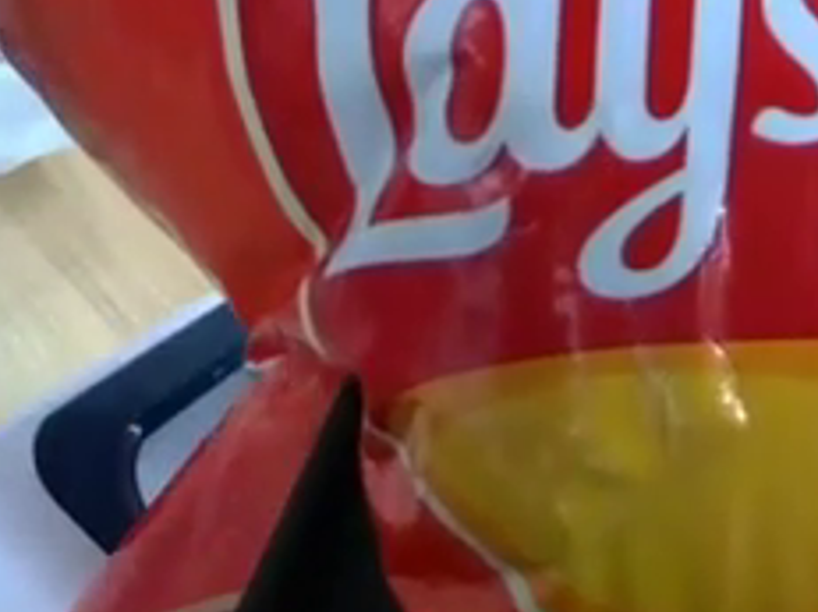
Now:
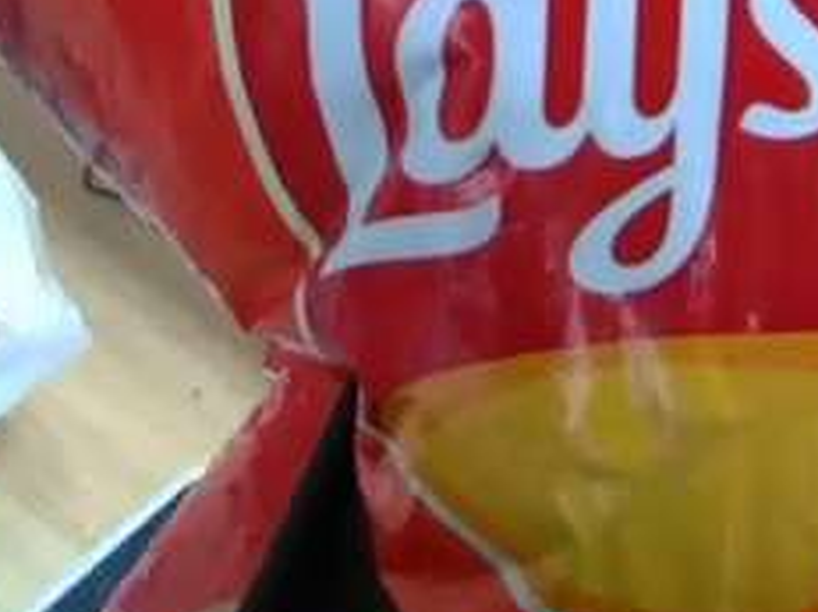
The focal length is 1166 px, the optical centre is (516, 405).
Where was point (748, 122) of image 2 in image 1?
moved
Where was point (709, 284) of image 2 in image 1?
moved
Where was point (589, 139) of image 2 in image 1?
moved
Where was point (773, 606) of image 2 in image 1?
on the gripper
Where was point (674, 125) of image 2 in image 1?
moved
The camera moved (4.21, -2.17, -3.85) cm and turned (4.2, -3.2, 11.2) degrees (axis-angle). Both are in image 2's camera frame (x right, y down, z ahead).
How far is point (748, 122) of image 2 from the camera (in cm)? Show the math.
In image 1: it moved, so can't triangulate
Depth ~ 6.4 cm
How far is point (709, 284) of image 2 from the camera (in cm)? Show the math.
In image 1: it moved, so can't triangulate
Depth ~ 6.6 cm
